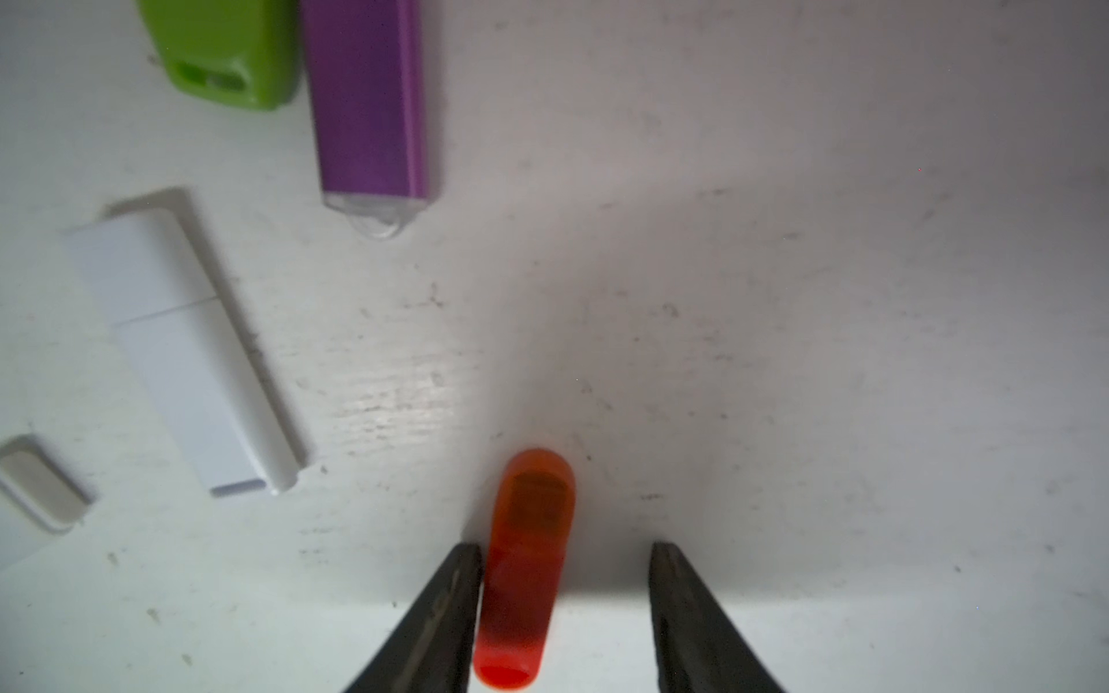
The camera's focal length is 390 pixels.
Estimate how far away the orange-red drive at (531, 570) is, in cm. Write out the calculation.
Physical size ≈ 1.6 cm
Edges: (486, 562), (559, 576)
Apparent size = sqrt((559 - 486)^2 + (576 - 562)^2) = 74 px
Distance from the camera = focal length * physical size / apparent size = 390 * 1.6 / 74 = 8.4 cm
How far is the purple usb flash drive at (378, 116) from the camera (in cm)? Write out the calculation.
Physical size ≈ 1.7 cm
Edges: (314, 120), (423, 114)
Apparent size = sqrt((423 - 314)^2 + (120 - 114)^2) = 109 px
Distance from the camera = focal length * physical size / apparent size = 390 * 1.7 / 109 = 6.1 cm
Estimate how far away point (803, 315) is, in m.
0.076
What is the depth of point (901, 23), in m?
0.062
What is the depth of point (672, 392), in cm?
8.2
